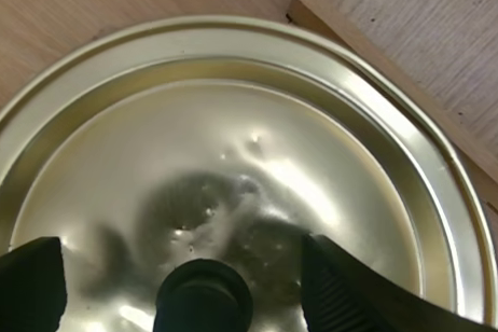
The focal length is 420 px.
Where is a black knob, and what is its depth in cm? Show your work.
Position in the image: (203, 319)
Edge pixels: (156, 310), (247, 331)
Apparent size = √((247 - 156)² + (331 - 310)²) = 93 px
Actual size ≈ 2.2 cm
Depth = focal length × actual size / apparent size = 420 × 2.2 / 93 = 9.9 cm
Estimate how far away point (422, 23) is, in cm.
19.0
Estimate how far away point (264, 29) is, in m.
0.125
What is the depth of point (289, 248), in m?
0.125
